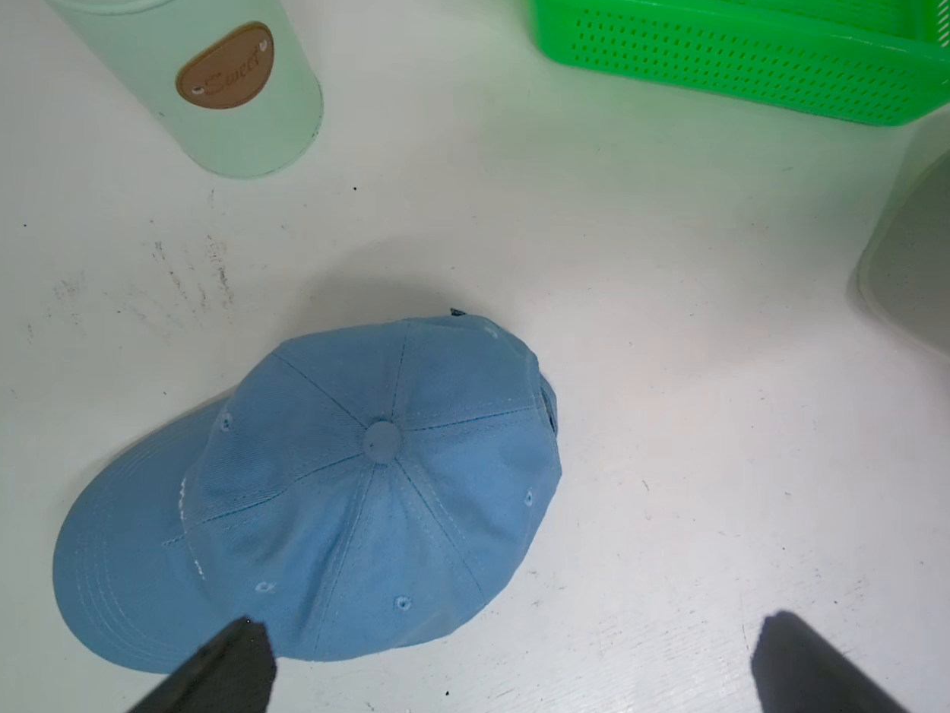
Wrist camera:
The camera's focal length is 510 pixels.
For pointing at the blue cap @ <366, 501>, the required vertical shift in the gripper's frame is down.
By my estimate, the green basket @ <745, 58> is 34cm from the camera.
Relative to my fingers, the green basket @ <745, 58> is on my right.
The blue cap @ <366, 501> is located 13cm from the end effector's fingertips.
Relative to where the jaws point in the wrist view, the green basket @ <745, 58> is 10cm up.
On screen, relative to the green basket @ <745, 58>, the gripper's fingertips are lower.
